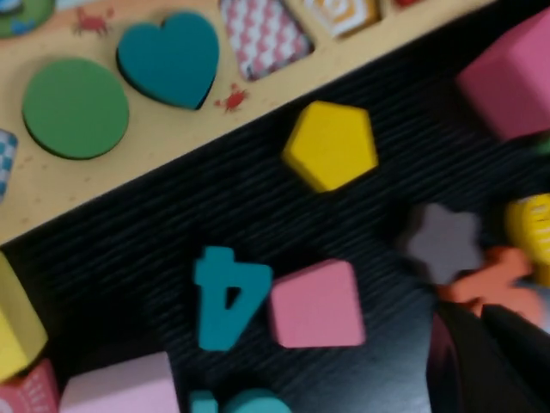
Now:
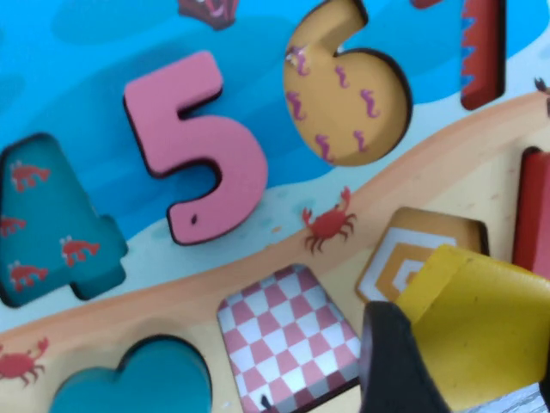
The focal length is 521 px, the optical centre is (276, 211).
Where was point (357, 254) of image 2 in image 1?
out of view
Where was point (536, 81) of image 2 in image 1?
out of view
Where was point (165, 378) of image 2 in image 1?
[191, 29]
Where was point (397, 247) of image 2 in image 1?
out of view
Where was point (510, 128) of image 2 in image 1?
out of view
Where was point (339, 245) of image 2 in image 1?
out of view
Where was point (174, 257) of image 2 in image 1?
out of view
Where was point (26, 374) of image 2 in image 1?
[100, 31]
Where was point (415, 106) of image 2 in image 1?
out of view
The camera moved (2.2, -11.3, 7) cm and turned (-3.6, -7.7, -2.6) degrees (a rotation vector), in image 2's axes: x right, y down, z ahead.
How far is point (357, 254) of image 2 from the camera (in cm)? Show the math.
Same point in image 1: out of view, so can't triangulate
Depth by eye ≈ 12.5 cm
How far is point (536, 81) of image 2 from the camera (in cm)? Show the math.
Same point in image 1: out of view, so can't triangulate
Depth by eye ≈ 13.2 cm
